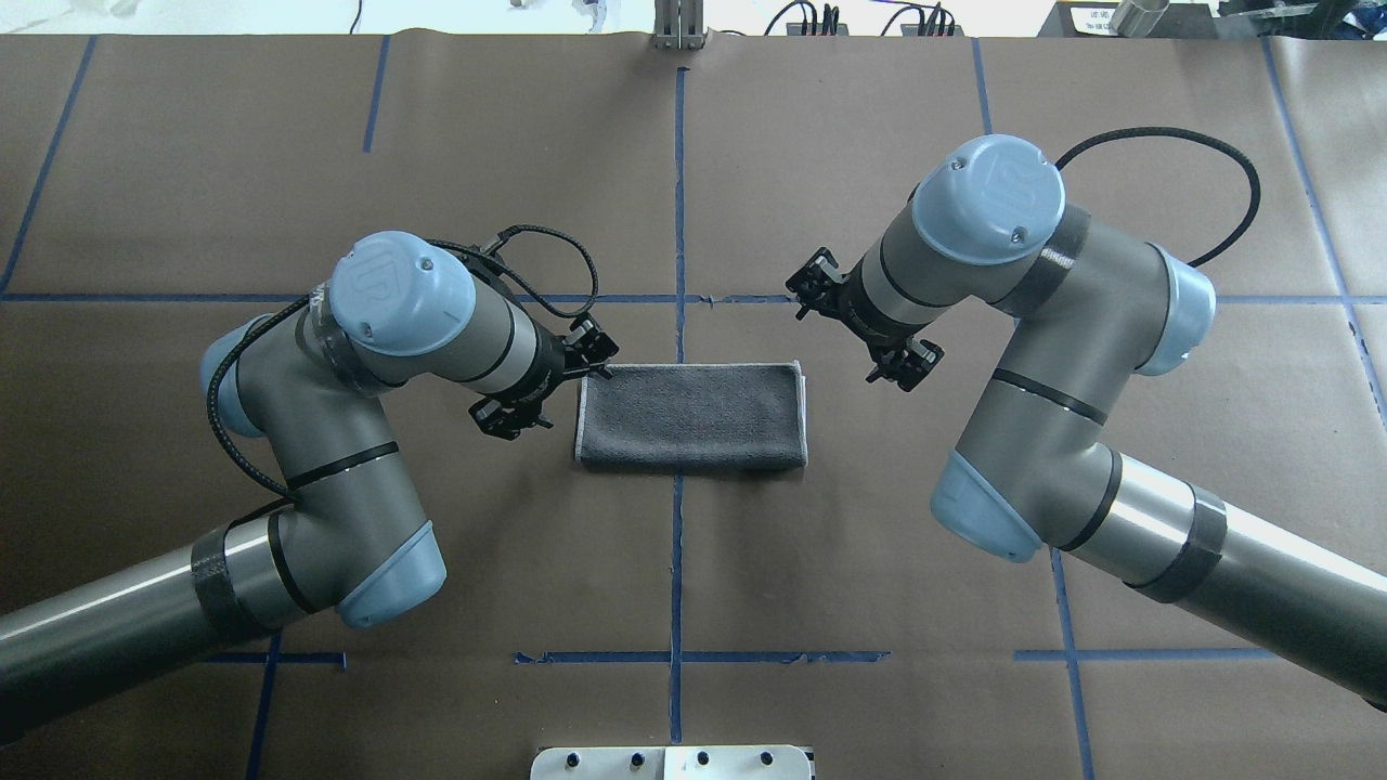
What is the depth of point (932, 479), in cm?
82.3
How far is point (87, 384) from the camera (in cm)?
85.3
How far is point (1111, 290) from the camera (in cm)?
45.9
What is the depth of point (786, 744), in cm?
71.9
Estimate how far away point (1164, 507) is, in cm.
46.6
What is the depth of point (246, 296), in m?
0.894
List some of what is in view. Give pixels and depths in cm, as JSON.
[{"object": "aluminium frame post", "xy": [678, 24], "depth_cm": 99.2}]
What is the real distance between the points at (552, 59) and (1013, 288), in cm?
77.8
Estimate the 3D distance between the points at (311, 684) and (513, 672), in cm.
19.4
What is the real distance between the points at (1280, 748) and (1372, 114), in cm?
82.8
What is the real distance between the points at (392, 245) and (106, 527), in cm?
58.8
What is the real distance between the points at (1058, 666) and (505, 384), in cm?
60.6
